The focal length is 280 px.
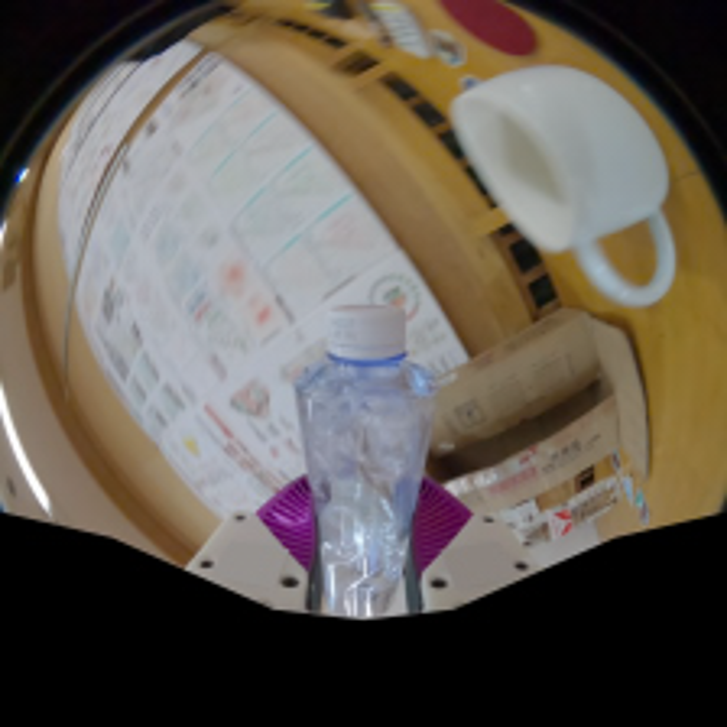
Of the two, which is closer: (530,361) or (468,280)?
(530,361)

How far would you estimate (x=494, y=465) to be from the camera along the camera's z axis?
325mm

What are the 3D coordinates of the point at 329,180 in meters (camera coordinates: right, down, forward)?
(-0.057, -0.303, 0.400)

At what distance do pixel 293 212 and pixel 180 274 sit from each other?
32.4cm

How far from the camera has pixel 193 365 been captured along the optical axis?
64.5cm

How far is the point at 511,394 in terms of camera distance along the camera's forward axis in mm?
333

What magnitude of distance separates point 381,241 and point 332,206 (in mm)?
103

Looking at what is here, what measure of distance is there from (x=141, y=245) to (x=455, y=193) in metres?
0.75

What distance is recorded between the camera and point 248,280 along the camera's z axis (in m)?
0.51

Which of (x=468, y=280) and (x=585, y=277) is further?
(x=468, y=280)

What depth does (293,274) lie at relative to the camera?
1.594 ft

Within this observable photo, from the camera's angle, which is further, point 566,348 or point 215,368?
point 215,368

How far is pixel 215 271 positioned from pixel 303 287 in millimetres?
210

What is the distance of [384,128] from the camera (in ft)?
1.14

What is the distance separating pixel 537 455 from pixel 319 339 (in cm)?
41.7

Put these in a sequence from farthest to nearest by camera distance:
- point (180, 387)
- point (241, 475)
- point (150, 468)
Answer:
1. point (150, 468)
2. point (241, 475)
3. point (180, 387)

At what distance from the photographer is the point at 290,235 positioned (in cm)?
45.6

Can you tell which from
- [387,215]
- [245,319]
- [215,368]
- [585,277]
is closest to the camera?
[585,277]

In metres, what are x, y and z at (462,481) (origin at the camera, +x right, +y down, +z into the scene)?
(0.133, 0.162, 0.344)

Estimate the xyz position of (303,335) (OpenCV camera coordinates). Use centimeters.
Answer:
(-11.6, -5.1, 53.5)

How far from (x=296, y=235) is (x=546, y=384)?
0.46 meters

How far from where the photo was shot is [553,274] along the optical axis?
334 mm

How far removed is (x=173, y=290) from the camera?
1.829 feet
